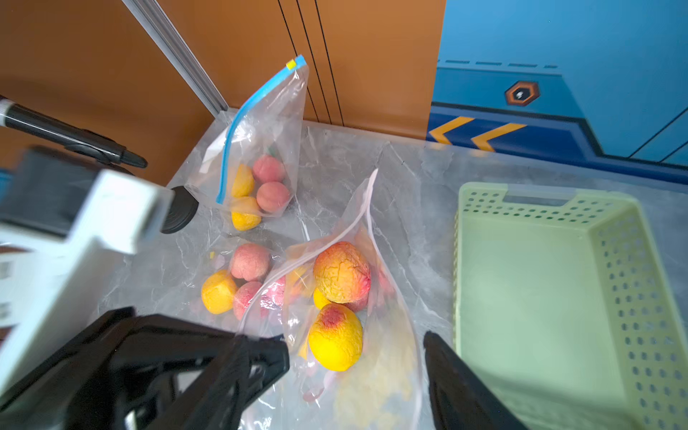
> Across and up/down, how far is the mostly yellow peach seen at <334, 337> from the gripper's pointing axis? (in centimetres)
Move 0.3 centimetres left and 14.9 centimetres down.
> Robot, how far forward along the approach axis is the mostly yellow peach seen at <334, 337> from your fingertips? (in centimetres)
Close to 11.7 centimetres.
